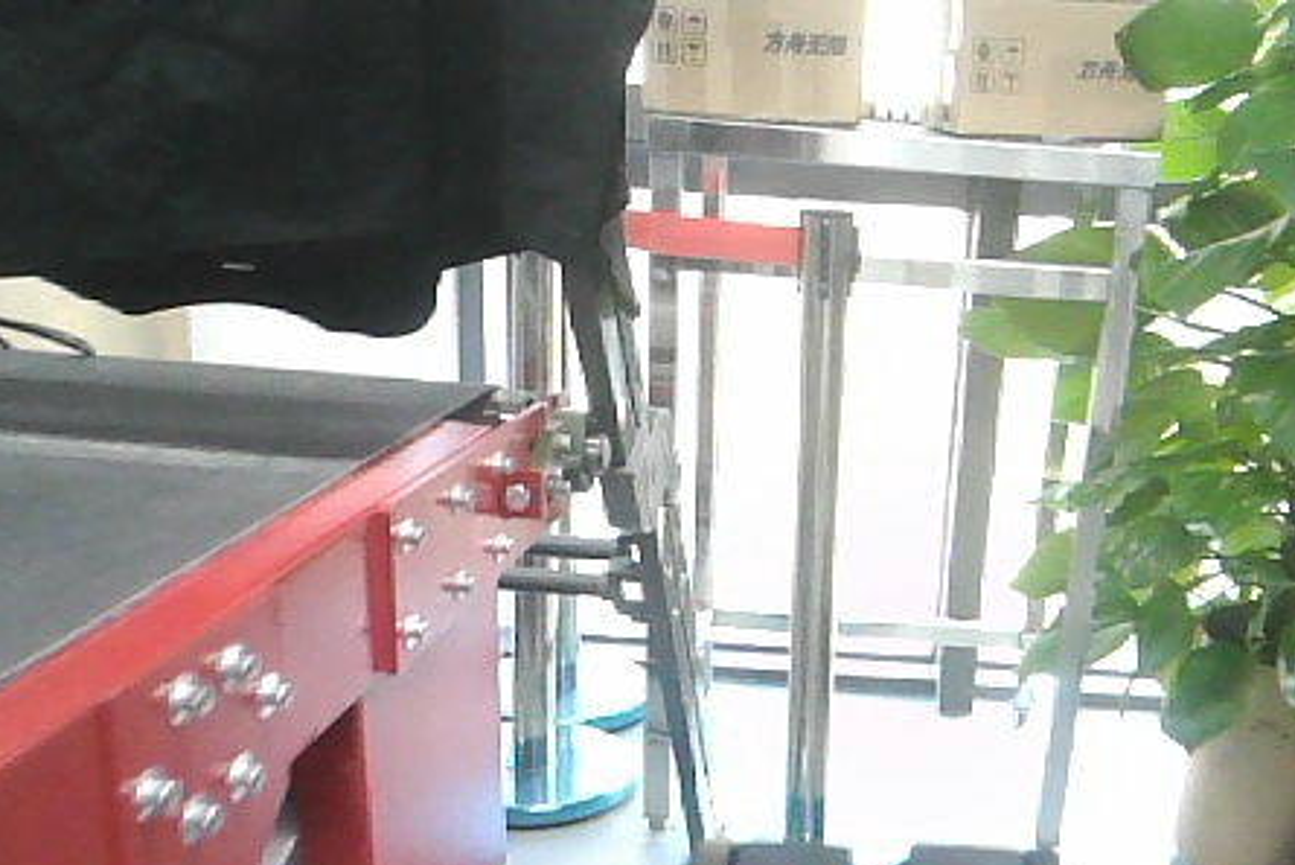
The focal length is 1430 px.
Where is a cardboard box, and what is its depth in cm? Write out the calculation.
Position in the image: (1037, 71)
Opposite edges: (947, 69), (1127, 69)
Size in pixels = 1127 - 947 = 180 px
True size: about 21.1 cm
Distance from the camera = focal length * true size / size in pixels = 1430 * 21.1 / 180 = 167.6 cm
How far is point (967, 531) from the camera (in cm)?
240.1
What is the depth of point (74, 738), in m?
0.452
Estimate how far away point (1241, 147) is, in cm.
154.0
